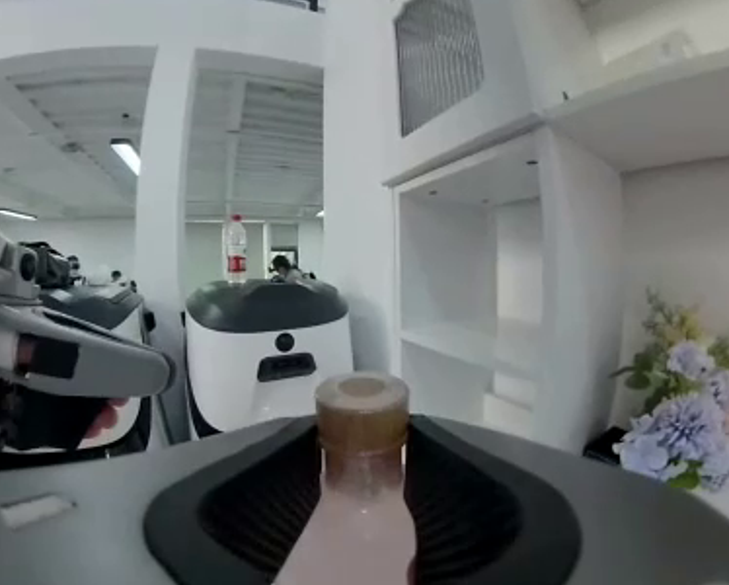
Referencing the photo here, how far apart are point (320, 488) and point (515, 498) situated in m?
0.077

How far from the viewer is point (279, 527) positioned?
0.271 feet

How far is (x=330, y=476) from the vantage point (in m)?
0.103

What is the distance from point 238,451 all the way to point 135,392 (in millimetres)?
125

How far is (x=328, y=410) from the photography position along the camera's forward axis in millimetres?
99

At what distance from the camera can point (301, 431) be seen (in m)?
0.098

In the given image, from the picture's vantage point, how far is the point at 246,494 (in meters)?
0.070

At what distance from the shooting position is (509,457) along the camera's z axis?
7.3 centimetres

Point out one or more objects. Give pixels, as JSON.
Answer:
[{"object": "tan cap", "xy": [361, 400]}, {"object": "bottle", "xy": [357, 546]}]

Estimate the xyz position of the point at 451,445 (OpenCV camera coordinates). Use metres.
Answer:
(0.027, 0.048, 0.084)

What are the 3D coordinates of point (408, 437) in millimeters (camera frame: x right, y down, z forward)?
(16, 54, 102)

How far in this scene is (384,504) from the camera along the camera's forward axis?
0.332ft

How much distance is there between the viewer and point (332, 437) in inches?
3.91

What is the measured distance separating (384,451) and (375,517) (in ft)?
0.110
